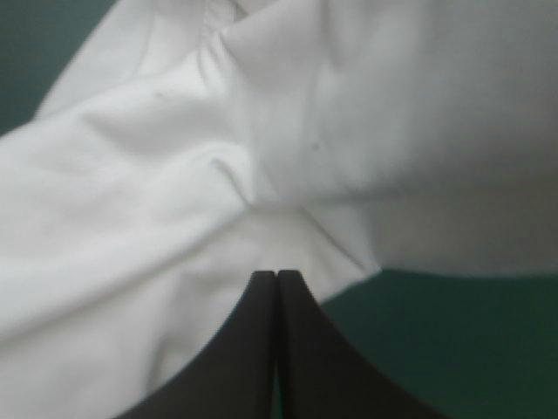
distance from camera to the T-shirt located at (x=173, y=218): 18 centimetres
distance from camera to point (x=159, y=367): 18 centimetres
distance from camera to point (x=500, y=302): 22 centimetres
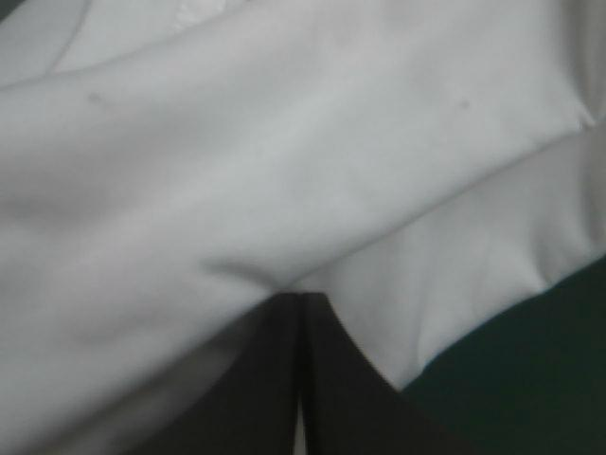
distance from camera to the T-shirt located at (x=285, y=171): 11 centimetres
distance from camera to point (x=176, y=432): 6 centimetres
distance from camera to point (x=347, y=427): 6 centimetres
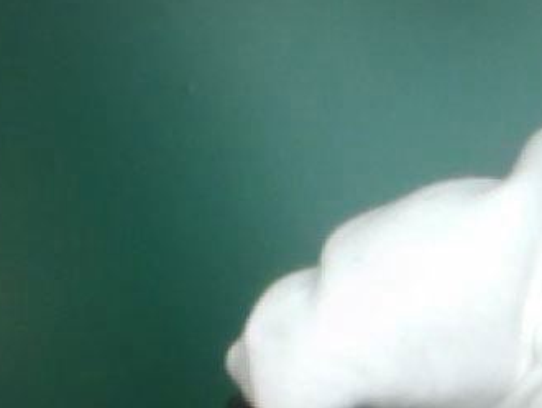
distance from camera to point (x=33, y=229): 26 centimetres
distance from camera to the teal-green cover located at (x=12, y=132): 27 centimetres
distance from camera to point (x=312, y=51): 25 centimetres
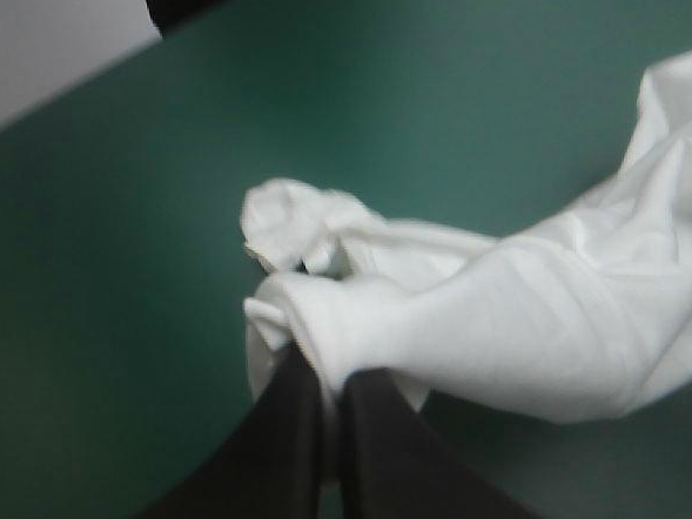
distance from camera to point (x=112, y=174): 55 centimetres
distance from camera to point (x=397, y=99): 55 centimetres
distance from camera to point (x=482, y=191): 51 centimetres
